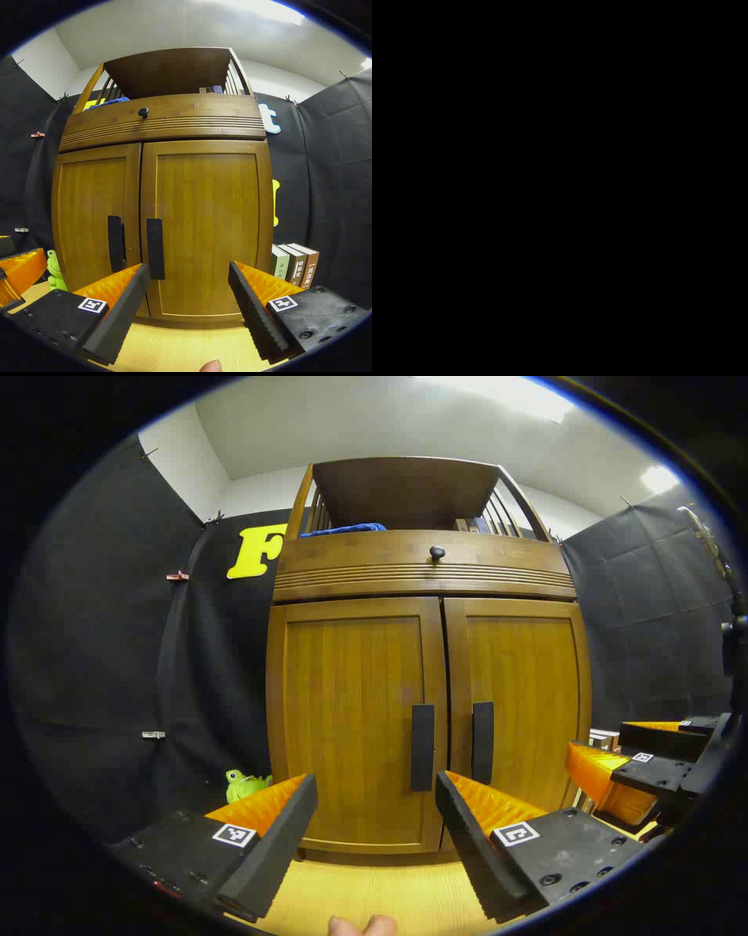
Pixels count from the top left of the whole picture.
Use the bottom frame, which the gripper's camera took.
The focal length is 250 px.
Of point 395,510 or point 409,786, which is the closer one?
point 409,786

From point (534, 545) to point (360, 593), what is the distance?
0.381 meters

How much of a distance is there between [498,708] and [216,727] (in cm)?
95.3

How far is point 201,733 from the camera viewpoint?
0.775 meters

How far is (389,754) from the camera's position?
35.9 centimetres

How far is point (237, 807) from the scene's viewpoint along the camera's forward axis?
0.084 meters

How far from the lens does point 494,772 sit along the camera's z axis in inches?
13.14

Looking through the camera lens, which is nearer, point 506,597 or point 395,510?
point 506,597

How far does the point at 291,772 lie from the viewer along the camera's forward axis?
358 mm

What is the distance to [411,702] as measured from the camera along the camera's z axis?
1.207ft

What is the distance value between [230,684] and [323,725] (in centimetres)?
65.6

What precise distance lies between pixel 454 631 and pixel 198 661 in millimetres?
935

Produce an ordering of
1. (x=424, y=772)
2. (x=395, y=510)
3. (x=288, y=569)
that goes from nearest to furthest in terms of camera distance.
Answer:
(x=424, y=772) < (x=288, y=569) < (x=395, y=510)

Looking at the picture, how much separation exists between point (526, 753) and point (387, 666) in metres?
0.296

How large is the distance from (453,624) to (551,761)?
13.24 inches

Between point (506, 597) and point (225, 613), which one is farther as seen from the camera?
point (225, 613)

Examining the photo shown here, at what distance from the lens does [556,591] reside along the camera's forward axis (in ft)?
1.202

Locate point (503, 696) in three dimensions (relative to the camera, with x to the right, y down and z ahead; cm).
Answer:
(20.5, 7.3, 35.4)

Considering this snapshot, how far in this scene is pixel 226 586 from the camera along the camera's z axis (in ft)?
2.872

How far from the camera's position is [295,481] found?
3.673 ft

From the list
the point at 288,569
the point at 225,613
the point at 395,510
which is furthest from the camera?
the point at 225,613

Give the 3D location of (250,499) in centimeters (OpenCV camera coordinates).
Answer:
(-72.4, -105.3, 106.3)

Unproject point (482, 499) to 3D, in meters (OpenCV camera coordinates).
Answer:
(0.377, -0.623, 0.643)
